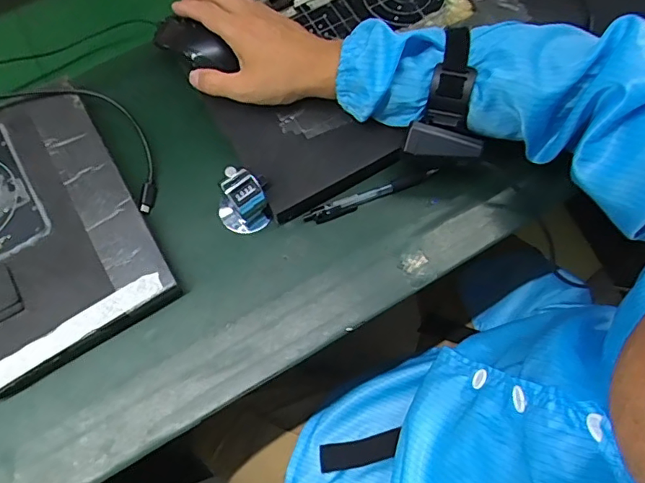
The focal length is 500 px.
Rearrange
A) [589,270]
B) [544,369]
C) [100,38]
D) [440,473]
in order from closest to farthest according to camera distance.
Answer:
[544,369] → [440,473] → [100,38] → [589,270]

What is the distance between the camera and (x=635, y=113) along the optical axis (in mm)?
365

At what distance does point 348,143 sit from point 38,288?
0.307m

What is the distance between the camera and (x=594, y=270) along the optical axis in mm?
1010

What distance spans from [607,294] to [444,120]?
2.553 ft

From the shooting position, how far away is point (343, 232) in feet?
1.562

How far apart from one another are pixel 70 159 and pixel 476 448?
0.445 m

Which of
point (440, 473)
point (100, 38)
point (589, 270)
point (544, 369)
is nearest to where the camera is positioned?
point (544, 369)

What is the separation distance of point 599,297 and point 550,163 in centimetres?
69.4

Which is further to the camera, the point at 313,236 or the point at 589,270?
the point at 589,270

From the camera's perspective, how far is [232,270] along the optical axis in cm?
46.6

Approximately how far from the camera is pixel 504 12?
20.98 inches

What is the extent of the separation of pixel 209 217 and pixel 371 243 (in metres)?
0.158

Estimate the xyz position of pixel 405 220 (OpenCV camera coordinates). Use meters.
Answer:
(0.079, -0.020, 0.481)

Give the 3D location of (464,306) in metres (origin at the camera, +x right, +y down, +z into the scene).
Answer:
(0.200, 0.092, 0.707)

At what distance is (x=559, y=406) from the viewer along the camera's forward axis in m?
0.315

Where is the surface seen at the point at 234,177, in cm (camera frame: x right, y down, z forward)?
(-7.8, -5.7, 44.8)

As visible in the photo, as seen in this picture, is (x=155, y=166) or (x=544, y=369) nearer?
(x=544, y=369)

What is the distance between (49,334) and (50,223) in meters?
0.101

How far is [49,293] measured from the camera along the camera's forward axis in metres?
0.434

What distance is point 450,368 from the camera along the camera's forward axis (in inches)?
19.83

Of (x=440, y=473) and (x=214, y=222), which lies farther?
(x=214, y=222)

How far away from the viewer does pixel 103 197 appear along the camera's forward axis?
464mm
